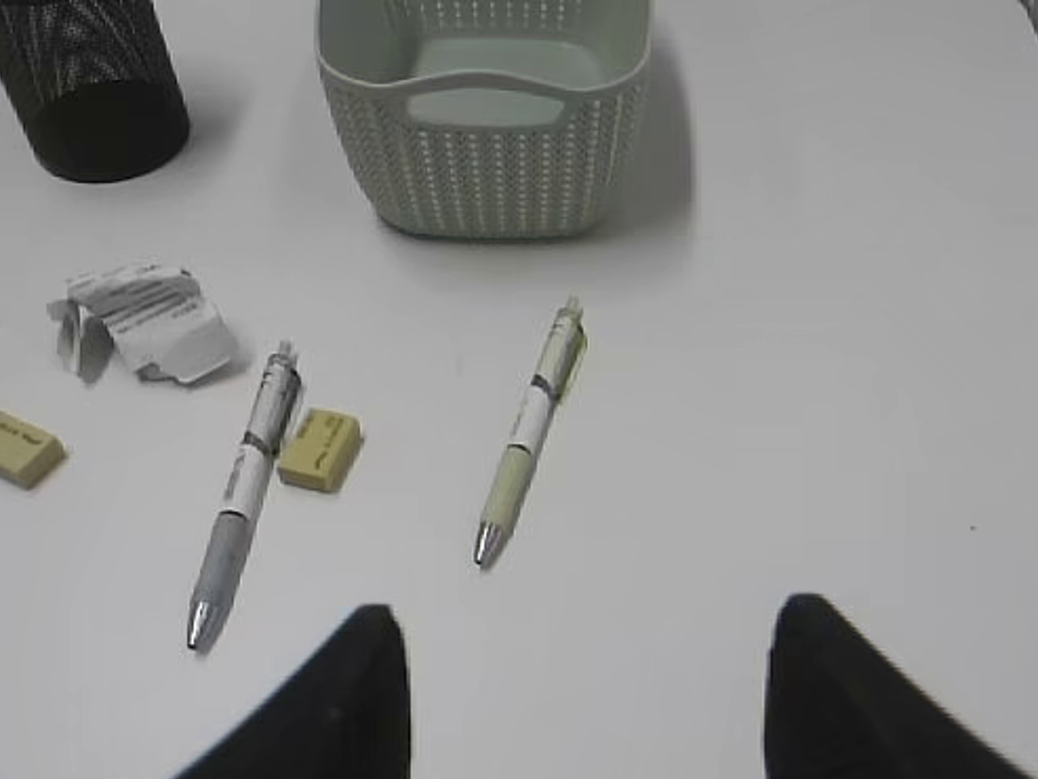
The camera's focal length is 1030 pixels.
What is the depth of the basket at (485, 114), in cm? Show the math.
True span ~ 13.3 cm
Edges: (333, 120), (639, 120)
Span in pixels = 639 - 333 = 306 px
Depth = focal length * true span / span in pixels = 1030 * 13.3 / 306 = 44.8 cm
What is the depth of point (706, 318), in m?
0.47
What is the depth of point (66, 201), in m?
0.50
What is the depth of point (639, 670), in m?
0.36
